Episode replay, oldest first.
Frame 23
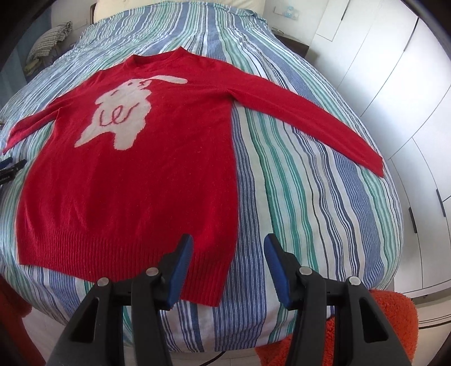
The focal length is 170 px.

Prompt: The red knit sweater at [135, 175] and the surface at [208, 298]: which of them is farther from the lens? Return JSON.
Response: {"result": "red knit sweater at [135, 175]"}

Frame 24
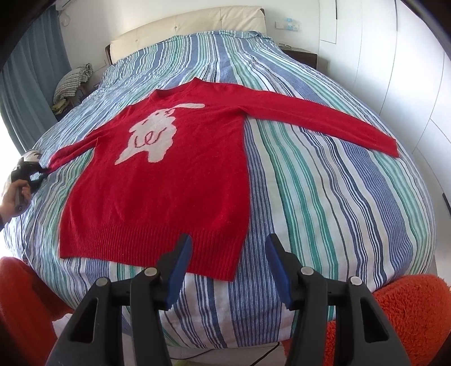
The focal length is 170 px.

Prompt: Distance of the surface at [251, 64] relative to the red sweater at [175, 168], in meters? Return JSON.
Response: {"result_m": 0.666}

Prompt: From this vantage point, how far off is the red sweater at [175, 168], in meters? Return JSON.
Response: {"result_m": 0.241}

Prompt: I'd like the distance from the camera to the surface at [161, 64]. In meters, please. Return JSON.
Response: {"result_m": 0.988}

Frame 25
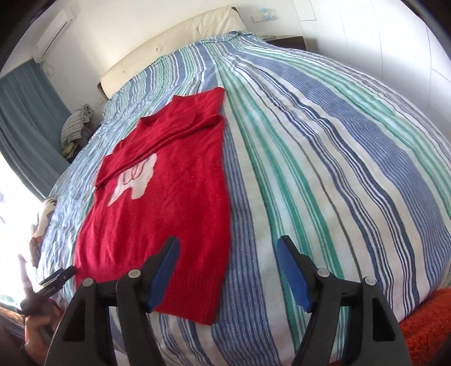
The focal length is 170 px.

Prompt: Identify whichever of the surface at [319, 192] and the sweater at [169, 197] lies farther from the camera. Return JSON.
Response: {"result": "sweater at [169, 197]"}

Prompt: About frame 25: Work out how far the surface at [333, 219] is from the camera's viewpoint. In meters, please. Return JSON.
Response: {"result_m": 0.126}

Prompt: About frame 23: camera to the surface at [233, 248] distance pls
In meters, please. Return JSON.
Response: {"result_m": 0.160}

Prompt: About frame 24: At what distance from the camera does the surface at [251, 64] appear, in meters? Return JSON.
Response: {"result_m": 0.600}

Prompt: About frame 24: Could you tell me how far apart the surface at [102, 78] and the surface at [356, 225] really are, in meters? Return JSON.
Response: {"result_m": 2.749}

